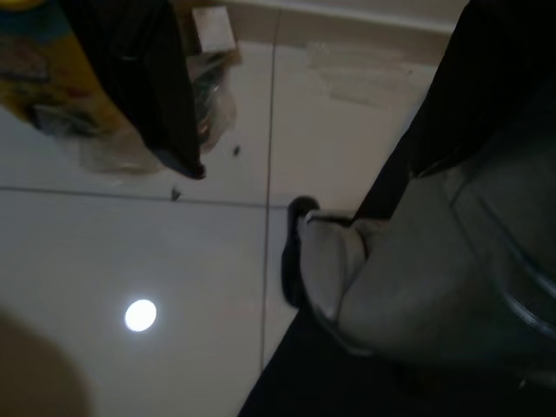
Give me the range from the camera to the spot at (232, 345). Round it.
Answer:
22 in.
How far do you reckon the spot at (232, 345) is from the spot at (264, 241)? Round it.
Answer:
7 in.
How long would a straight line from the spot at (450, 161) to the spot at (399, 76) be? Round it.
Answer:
29 in.
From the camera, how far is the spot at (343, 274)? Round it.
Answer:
10 in.
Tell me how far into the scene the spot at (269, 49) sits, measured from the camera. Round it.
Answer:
28 in.
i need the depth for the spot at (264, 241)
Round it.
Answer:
24 in.
